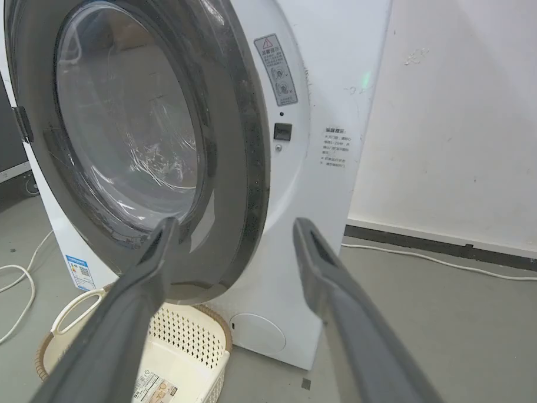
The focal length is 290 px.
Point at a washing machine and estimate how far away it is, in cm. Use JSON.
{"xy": [196, 99], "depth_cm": 25.7}
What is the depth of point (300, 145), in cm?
37.3
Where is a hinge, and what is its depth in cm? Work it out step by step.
Location: (20, 115)
Edge pixels: (18, 106), (29, 142)
Apparent span = √((29 - 18)² + (142 - 106)²) = 38 px
Physical span ≈ 6.2 cm
Distance = focal length × physical span / apparent span = 290 × 6.2 / 38 = 47.3 cm
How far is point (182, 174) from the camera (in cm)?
48.5
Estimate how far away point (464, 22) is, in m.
0.636
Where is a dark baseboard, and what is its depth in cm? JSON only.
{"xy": [450, 248], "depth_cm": 86.1}
